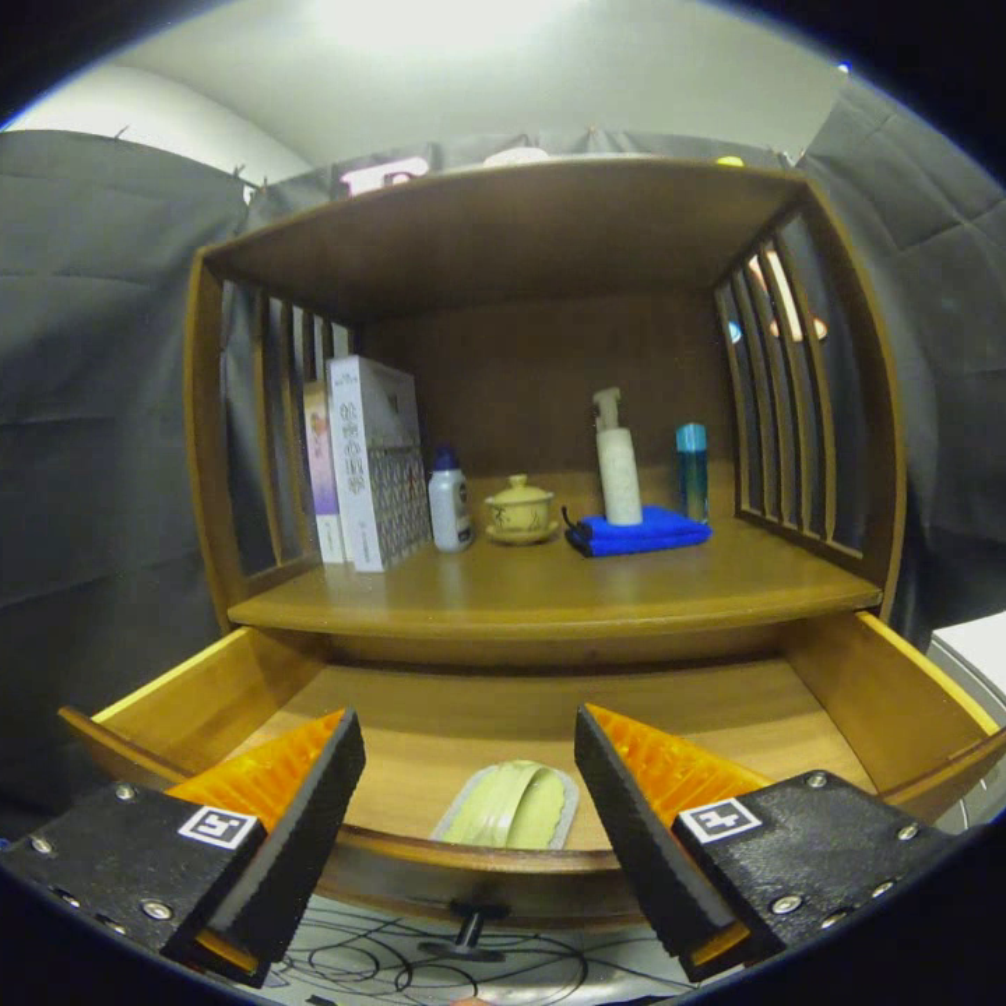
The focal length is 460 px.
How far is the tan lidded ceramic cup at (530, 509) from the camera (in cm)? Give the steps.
True size ≈ 8.4 cm
Edge pixels: (484, 509), (558, 509)
Size in pixels = 558 − 484 = 74 px
Depth = focal length × true size ÷ size in pixels = 460 × 8.4 ÷ 74 = 52.2 cm
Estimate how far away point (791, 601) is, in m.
0.250
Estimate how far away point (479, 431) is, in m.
0.618
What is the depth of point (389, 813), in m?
0.229
